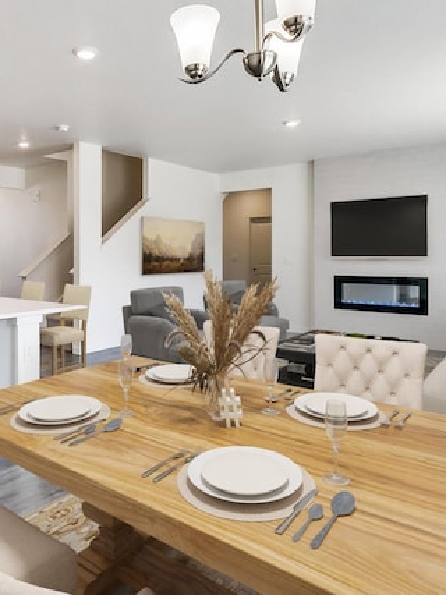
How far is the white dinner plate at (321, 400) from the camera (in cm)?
148.6
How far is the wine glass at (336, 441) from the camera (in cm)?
102.5
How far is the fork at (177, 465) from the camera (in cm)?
110.5
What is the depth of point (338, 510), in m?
0.913
